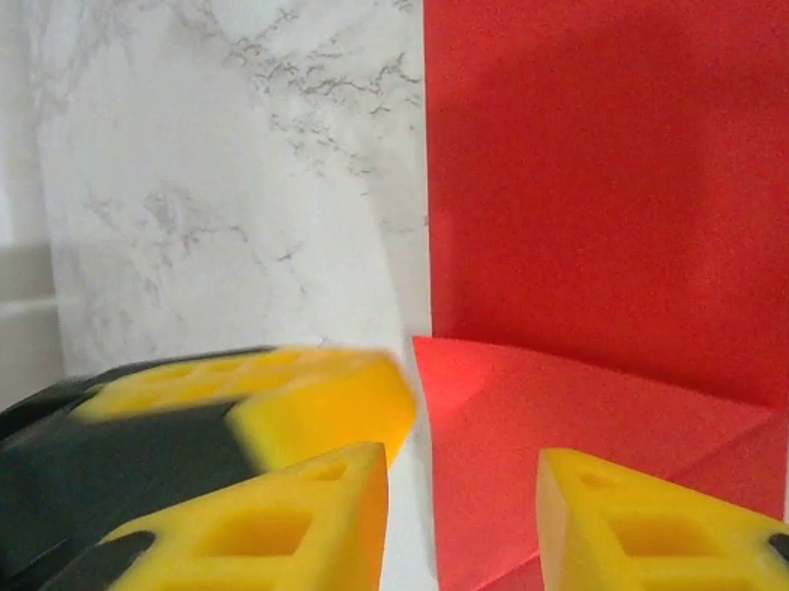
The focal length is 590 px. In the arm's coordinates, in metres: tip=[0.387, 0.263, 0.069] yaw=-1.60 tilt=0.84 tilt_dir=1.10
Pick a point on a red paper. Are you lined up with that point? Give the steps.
Red paper: at (501, 404)
Where the gripper would land if lowered vertically: (641, 390)
Gap right in the picture ≈ -0.042 m
Gap up in the picture ≈ -0.013 m
Picture right, in the arm's axes = (cos(yaw), sin(yaw)) = (cos(-1.60), sin(-1.60)) = (-0.029, -1.000)
Picture up, in the arm's axes = (-sin(yaw), cos(yaw)) = (1.000, -0.029)
Move = gap right * picture right + gap up * picture up = -0.042 * (-0.029, -1.000) + (-0.013) * (1.000, -0.029) = (-0.012, 0.042) m
Target = tip + move = (0.387, 0.263) + (-0.012, 0.042) = (0.375, 0.305) m
Distance to move = sqrt((-0.012)^2 + 0.042^2) = 0.044 m
Lined up (within 0.02 m)? 0.044 >= 0.02, so no
